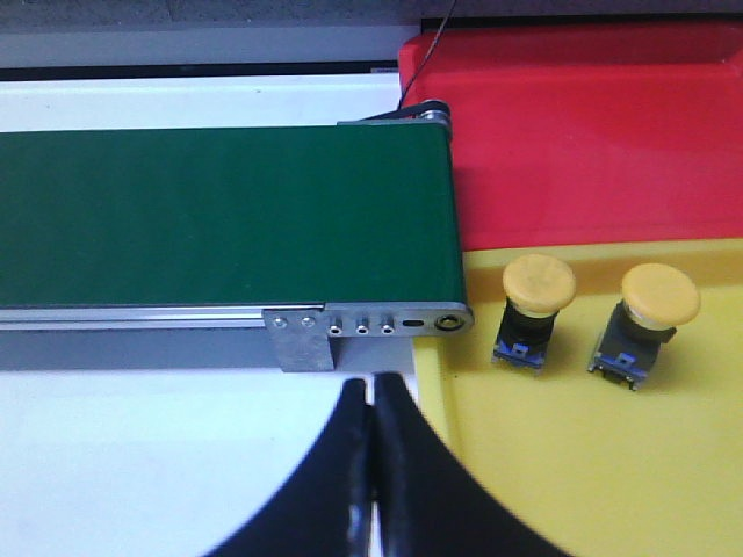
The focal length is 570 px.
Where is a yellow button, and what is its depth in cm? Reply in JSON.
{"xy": [538, 281], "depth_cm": 30.2}
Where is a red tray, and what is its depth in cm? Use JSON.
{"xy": [599, 130], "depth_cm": 48.6}
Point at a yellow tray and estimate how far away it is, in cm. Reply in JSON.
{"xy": [615, 470], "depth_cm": 31.4}
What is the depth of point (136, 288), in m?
0.319
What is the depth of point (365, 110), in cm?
52.0
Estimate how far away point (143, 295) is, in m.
0.316
